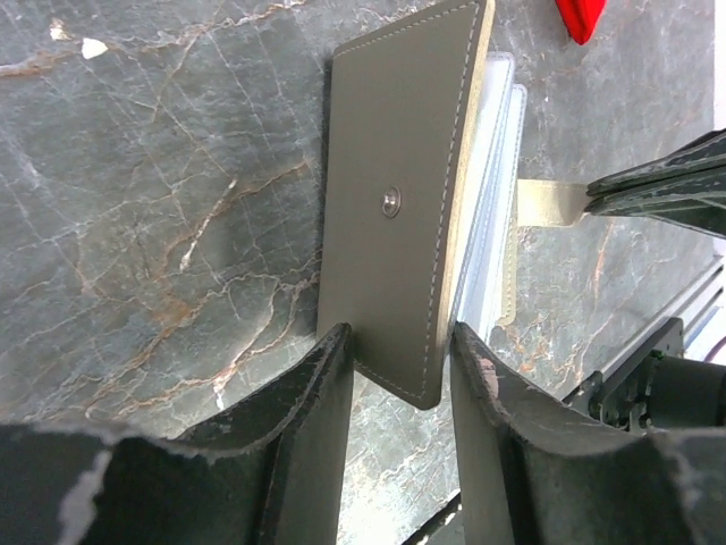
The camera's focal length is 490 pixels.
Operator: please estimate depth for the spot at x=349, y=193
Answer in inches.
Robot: It's 6.4 in away.
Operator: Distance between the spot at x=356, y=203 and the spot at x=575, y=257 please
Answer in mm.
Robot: Best guess: 213 mm.
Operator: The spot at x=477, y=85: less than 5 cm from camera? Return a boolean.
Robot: false
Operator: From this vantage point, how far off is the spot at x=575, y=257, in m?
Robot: Its depth is about 0.317 m.
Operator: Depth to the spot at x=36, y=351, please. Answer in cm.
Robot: The depth is 12.9 cm.
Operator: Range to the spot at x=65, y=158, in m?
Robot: Around 0.130 m.
